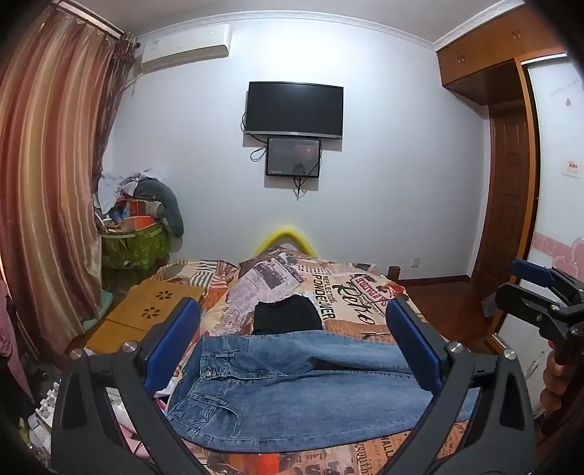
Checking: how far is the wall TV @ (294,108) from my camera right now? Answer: Its depth is about 1.48 m.
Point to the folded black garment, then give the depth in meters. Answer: (287,316), 0.69 m
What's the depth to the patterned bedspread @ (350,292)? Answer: 0.86 m from the camera.
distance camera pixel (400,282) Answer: I'd estimate 2.00 m.
